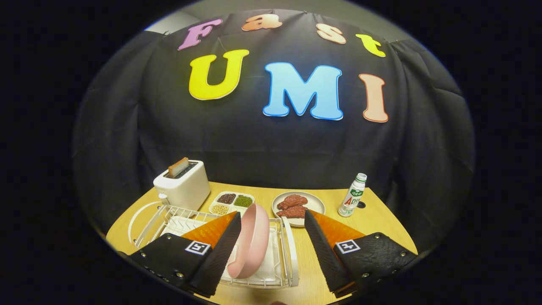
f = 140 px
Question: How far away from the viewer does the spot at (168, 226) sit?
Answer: 31cm.

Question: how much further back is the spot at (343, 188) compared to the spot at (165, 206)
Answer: 36cm.

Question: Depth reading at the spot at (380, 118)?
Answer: 54cm.

